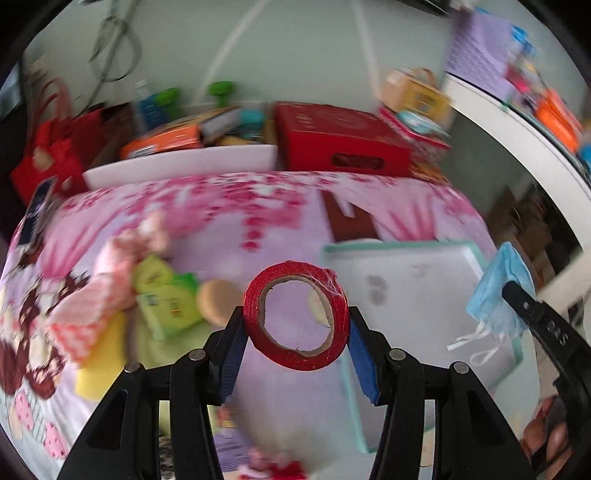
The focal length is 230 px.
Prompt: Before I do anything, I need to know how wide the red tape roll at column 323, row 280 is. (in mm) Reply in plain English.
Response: The breadth of the red tape roll at column 323, row 280 is about 52 mm.

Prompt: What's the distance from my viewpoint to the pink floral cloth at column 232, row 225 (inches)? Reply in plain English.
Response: Seen from the camera, the pink floral cloth at column 232, row 225 lies at a depth of 11.9 in.

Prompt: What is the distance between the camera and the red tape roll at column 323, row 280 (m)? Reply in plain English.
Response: The camera is separated from the red tape roll at column 323, row 280 by 0.113 m.

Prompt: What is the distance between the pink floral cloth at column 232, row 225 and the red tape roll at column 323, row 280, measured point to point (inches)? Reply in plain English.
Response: The vector from the pink floral cloth at column 232, row 225 to the red tape roll at column 323, row 280 has a length of 8.7 in.

